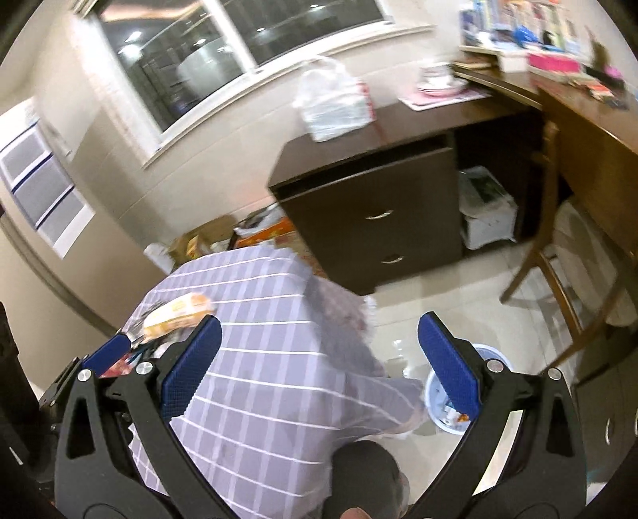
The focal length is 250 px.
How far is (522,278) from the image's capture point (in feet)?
2.016

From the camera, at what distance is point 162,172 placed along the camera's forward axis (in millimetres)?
1135

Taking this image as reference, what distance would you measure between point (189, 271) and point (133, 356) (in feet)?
0.712

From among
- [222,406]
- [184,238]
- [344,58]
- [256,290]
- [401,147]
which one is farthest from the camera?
[184,238]

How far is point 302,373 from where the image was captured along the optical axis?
22.1cm

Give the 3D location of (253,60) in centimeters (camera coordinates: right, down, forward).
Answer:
(-29.8, -82.4, 83.6)

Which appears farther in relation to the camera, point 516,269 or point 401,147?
point 516,269

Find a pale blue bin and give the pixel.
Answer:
[439, 403]

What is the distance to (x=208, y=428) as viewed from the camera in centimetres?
20.4

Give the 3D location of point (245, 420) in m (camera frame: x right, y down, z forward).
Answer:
(-0.078, 0.182, 0.202)

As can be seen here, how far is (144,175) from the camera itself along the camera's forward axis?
1.141m

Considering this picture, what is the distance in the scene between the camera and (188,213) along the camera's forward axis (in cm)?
134.1

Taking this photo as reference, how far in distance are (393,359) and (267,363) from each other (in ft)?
2.412

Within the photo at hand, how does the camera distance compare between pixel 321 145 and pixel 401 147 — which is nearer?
pixel 401 147

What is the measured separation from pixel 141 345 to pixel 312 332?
1.004 feet

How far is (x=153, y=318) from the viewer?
284mm

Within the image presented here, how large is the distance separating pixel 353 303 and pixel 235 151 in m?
0.924

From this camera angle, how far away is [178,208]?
4.331 feet
